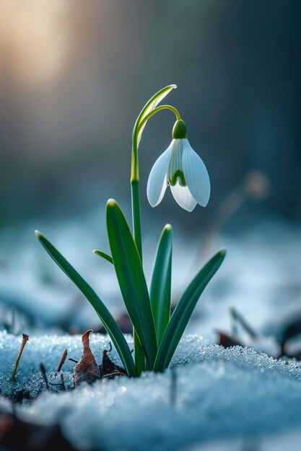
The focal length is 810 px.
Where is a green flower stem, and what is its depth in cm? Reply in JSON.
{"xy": [137, 209], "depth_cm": 32.6}
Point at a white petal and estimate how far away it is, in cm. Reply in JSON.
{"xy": [195, 174], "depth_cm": 31.7}
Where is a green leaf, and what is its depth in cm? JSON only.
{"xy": [131, 279], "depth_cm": 31.6}
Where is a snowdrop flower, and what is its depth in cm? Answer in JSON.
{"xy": [180, 173], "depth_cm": 32.0}
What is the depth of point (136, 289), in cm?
31.7
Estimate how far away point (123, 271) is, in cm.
31.5
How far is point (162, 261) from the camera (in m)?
0.344
